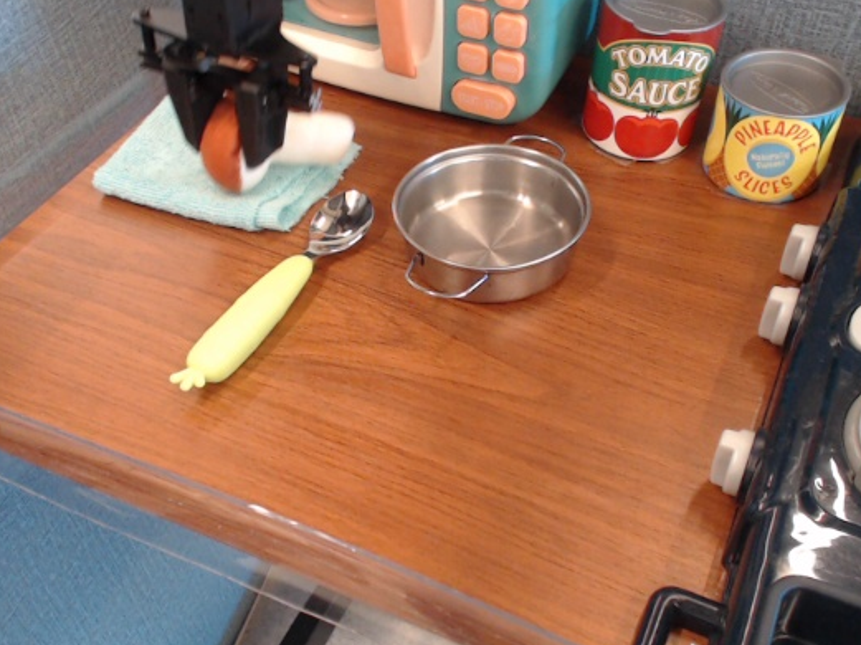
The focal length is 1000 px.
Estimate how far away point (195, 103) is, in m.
0.520
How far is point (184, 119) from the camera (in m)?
0.522
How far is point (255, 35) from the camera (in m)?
0.494
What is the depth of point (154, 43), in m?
0.516
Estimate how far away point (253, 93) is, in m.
0.489
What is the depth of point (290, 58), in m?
0.478
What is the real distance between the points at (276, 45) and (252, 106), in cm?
3.2
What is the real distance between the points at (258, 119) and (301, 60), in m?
0.040
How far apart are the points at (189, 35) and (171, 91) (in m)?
0.036
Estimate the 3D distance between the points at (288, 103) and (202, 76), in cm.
5.1
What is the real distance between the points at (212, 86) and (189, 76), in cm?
2.4
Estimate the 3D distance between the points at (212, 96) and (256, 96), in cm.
5.4
